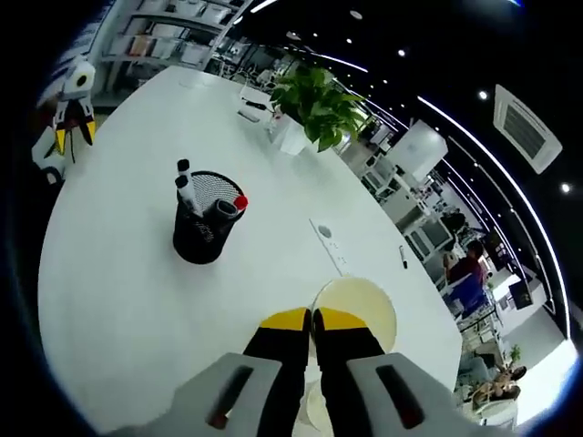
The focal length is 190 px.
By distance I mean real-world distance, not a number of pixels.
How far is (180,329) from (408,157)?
18.070 ft

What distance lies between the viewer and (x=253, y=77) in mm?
4717

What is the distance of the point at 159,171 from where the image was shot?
0.28 m

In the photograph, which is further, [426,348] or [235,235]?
[426,348]

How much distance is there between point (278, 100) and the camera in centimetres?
59.6

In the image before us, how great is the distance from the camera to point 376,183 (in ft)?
9.88

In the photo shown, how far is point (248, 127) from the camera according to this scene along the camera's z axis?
0.66 metres

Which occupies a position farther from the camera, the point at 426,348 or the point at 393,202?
the point at 393,202

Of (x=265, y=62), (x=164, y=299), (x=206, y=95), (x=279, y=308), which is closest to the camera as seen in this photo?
(x=164, y=299)

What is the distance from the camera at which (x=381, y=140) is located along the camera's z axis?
16.775 ft

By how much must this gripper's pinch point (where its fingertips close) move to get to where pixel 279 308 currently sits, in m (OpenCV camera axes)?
(-0.052, 0.073, 0.140)

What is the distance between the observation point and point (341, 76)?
4.87m

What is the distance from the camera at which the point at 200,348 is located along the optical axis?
0.534ft

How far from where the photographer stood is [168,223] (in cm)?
24.2

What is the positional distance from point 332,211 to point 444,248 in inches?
94.31

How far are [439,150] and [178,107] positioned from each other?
226.11 inches

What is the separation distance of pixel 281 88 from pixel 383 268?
70.3cm

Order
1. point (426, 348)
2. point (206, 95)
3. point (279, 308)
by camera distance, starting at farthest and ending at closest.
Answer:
point (206, 95) > point (426, 348) > point (279, 308)

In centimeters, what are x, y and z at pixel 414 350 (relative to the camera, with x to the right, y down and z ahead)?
(28.5, 33.4, 36.2)

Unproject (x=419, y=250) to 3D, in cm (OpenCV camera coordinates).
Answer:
(152.8, 37.8, 225.9)

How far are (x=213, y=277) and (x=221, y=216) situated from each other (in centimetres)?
11.1

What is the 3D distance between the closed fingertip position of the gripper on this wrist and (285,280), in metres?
0.19

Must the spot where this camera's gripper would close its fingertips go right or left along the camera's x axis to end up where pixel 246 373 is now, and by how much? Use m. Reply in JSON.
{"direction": "left", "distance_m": 0.033}

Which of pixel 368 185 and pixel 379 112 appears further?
pixel 379 112

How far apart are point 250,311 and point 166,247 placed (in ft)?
0.50

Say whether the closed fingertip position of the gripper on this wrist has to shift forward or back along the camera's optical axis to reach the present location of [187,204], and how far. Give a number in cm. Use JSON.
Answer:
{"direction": "forward", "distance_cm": 4.5}

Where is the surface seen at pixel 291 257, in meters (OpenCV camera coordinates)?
(-0.027, 0.065, 0.358)
